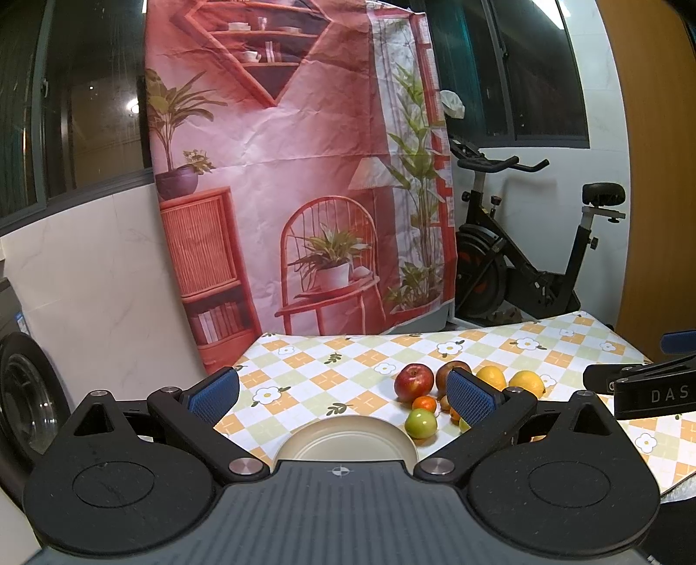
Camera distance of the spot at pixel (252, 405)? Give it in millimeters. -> 565mm
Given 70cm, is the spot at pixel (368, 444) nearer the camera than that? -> yep
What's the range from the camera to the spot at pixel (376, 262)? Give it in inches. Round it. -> 50in
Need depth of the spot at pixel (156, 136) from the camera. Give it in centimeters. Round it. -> 72cm
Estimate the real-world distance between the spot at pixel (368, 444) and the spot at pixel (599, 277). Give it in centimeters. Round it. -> 149cm
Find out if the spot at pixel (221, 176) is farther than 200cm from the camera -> nope
